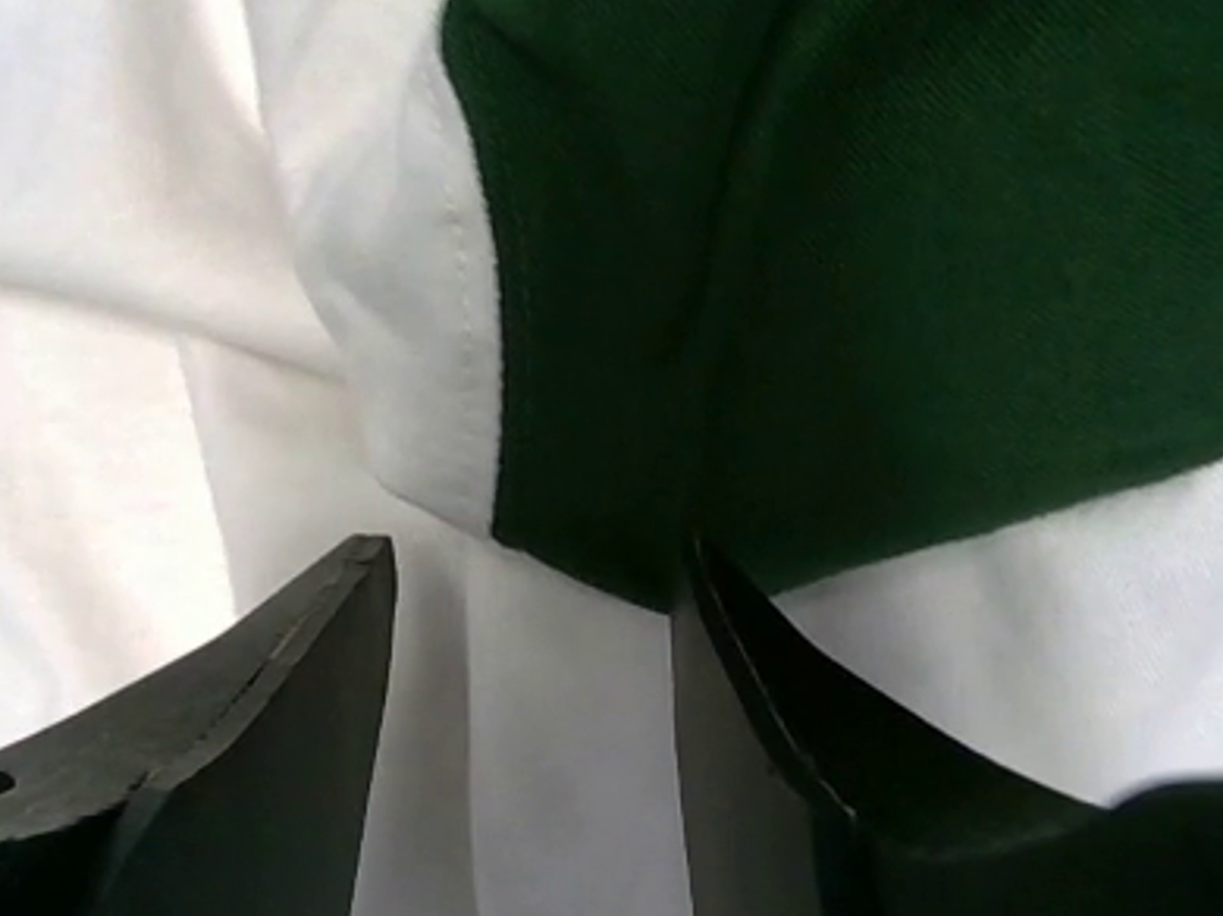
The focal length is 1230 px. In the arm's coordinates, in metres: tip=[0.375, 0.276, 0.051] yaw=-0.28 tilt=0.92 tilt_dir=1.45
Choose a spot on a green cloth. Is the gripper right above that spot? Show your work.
Green cloth: at (1023, 83)
Going straight down, the gripper lands at: (529, 569)
Gap right in the picture ≈ 0.055 m
Gap up in the picture ≈ 0.051 m
Picture right, in the arm's axes = (cos(yaw), sin(yaw)) = (cos(-0.28), sin(-0.28)) = (0.961, -0.276)
Picture up, in the arm's axes = (-sin(yaw), cos(yaw)) = (0.276, 0.961)
Move = gap right × picture right + gap up × picture up = 0.055 × (0.961, -0.276) + 0.051 × (0.276, 0.961) = (0.067, 0.034) m
New position = tip + move = (0.375, 0.276) + (0.067, 0.034) = (0.442, 0.310) m
Distance to move = √(0.067² + 0.034²) = 0.075 m
Lined up (within 0.02 m)? 0.075 ≥ 0.02, so no
